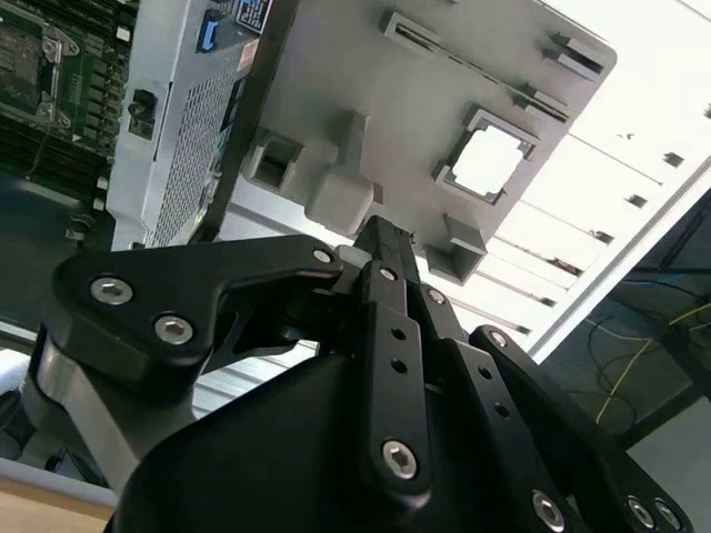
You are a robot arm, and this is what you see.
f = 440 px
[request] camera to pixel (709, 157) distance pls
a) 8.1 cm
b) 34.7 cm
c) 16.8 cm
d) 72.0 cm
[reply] b
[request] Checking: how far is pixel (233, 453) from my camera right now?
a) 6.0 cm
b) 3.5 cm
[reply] a
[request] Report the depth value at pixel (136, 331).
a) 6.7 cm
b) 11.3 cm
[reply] a
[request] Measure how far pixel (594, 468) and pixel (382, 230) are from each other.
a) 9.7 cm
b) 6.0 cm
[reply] a
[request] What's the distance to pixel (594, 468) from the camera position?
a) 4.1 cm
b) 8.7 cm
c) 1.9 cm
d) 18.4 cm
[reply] b
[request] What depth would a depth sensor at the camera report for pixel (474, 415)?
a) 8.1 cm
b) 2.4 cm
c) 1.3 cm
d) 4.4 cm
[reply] a
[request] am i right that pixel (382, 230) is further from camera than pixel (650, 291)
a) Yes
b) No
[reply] b
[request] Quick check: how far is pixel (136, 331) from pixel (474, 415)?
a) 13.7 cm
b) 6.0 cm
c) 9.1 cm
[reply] b
